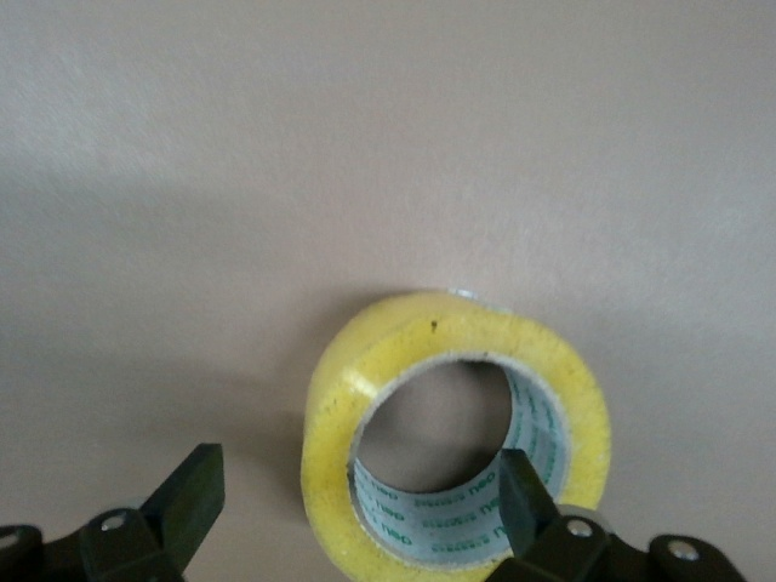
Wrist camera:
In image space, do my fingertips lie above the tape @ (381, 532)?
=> yes
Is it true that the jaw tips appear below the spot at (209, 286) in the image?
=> yes
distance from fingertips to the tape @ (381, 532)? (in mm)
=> 25
